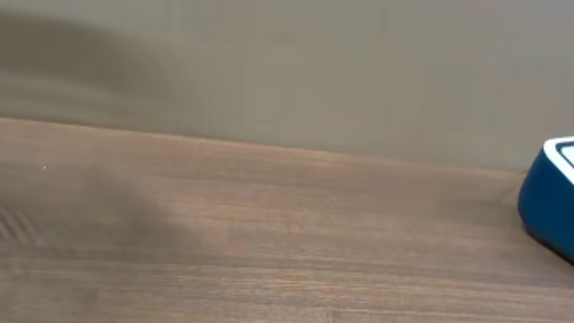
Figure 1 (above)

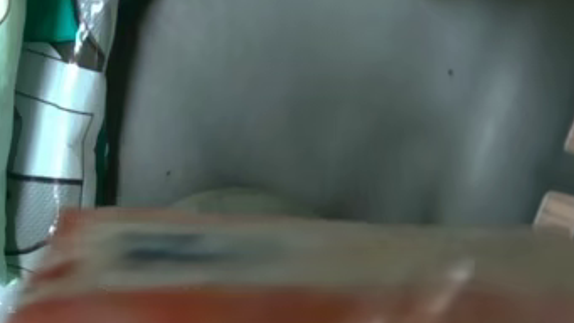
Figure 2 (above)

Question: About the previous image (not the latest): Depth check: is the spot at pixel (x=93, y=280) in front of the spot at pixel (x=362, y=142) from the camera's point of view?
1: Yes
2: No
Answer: 1

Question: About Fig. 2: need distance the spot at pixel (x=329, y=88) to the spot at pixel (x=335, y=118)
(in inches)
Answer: 0.3 inches.

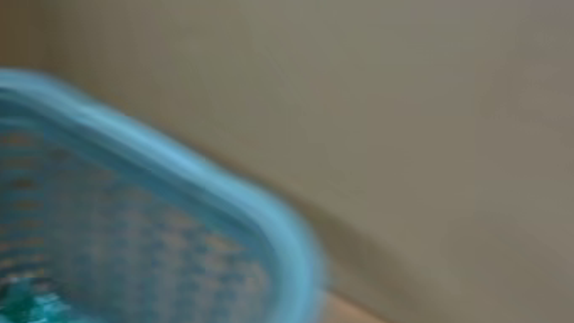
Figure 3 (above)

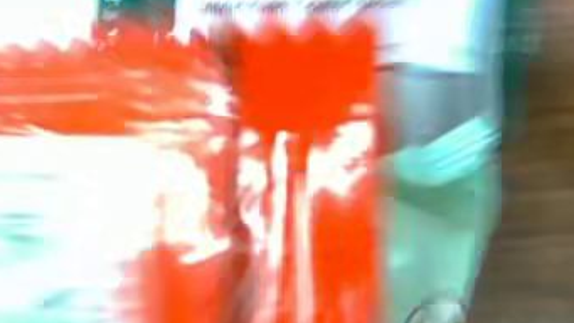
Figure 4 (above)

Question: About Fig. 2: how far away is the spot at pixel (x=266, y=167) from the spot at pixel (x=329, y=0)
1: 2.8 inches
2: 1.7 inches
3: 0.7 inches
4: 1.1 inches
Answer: 2

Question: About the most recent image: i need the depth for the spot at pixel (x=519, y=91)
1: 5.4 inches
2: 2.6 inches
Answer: 1

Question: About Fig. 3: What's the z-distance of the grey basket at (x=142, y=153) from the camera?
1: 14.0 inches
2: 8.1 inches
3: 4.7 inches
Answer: 1

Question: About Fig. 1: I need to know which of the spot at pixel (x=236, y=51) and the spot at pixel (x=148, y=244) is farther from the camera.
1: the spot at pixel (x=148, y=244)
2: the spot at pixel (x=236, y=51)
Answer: 2

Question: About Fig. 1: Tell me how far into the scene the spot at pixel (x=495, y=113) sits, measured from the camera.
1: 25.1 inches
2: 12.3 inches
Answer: 1

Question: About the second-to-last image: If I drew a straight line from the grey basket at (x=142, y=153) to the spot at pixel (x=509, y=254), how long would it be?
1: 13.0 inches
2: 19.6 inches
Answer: 1

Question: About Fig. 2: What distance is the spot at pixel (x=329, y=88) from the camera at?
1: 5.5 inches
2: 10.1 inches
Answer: 1

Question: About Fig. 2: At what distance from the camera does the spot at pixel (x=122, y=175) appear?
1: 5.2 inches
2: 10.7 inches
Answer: 1

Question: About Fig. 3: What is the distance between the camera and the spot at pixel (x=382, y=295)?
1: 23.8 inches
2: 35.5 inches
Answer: 1

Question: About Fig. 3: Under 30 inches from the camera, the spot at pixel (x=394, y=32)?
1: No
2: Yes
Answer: 2

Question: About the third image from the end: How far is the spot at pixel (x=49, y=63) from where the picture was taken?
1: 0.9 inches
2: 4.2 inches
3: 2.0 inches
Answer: 2

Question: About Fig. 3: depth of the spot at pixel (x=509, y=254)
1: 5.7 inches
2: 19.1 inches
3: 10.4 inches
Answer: 2

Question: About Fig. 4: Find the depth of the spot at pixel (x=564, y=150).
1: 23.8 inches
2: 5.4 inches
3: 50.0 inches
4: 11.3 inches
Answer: 2

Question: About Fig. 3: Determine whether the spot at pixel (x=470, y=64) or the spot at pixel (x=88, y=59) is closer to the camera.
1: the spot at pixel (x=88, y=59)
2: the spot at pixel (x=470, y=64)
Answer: 2

